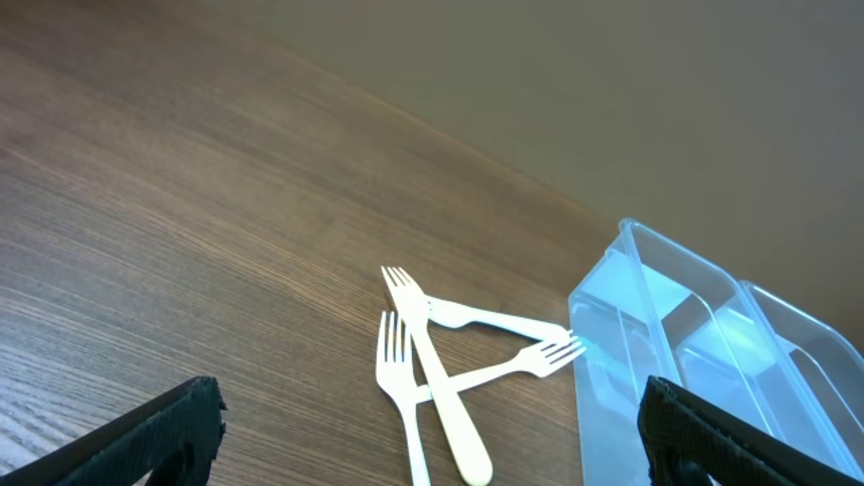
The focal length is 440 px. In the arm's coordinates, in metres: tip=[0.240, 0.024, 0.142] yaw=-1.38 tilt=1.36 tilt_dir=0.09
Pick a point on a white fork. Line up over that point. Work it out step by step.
White fork: pixel (394, 363)
Going straight down, the gripper lands: below the picture
Offset right in the picture ≈ 0.047 m
Offset up in the picture ≈ 0.122 m
Picture right, in the arm's axes = (cos(yaw), sin(yaw)) = (cos(-1.38), sin(-1.38)) = (0.190, -0.982)
Picture up, in the arm's axes = (-sin(yaw), cos(yaw)) = (0.982, 0.190)
Move = offset right × picture right + offset up × picture up = 0.047 × (0.190, -0.982) + 0.122 × (0.982, 0.190) = (0.129, -0.023) m
New position = tip + move = (0.240, 0.024) + (0.129, -0.023) = (0.369, 0.001) m
Distance to move = √(0.129² + (-0.023)²) = 0.131 m
Already lined up (within 0.02 m)? 0.131 ≥ 0.02, so no
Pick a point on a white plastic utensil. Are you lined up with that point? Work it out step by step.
White plastic utensil: pixel (473, 459)
Going straight down, the gripper lands: below the picture
Offset right in the picture ≈ 0.099 m
Offset up in the picture ≈ 0.068 m
Picture right, in the arm's axes = (cos(yaw), sin(yaw)) = (cos(-1.38), sin(-1.38)) = (0.190, -0.982)
Picture up, in the arm's axes = (-sin(yaw), cos(yaw)) = (0.982, 0.190)
Move = offset right × picture right + offset up × picture up = 0.099 × (0.190, -0.982) + 0.068 × (0.982, 0.190) = (0.086, -0.084) m
New position = tip + move = (0.240, 0.024) + (0.086, -0.084) = (0.326, -0.060) m
Distance to move = √(0.086² + (-0.084)²) = 0.120 m
Lined up (within 0.02 m)? 0.120 ≥ 0.02, so no
